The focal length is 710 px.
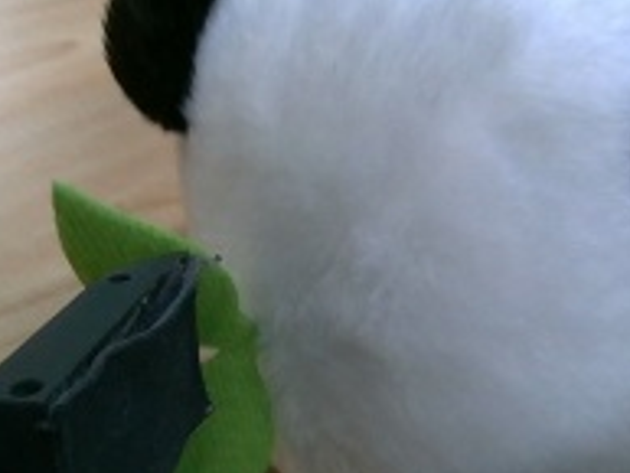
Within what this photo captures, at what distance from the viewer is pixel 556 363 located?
0.09m

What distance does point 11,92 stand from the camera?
0.634ft

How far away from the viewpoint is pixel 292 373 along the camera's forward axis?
3.99 inches

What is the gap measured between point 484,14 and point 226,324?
0.187 feet

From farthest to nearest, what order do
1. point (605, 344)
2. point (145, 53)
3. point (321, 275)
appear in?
point (145, 53)
point (321, 275)
point (605, 344)

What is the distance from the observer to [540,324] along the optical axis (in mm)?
88

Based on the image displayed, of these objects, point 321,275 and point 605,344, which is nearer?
point 605,344

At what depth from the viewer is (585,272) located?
0.09 metres

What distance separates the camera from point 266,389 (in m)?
0.10

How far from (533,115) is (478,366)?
0.110 feet

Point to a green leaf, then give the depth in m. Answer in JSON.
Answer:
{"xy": [233, 432], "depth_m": 0.103}

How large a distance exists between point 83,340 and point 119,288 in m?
0.01

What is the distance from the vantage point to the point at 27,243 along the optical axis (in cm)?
16.4

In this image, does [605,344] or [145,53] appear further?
[145,53]

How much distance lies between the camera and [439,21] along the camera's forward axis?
0.334ft

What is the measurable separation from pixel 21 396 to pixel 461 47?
0.07 meters

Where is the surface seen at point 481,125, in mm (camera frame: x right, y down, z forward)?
(22, -14, 92)

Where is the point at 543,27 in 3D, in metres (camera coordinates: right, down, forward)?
(0.031, -0.028, 0.095)
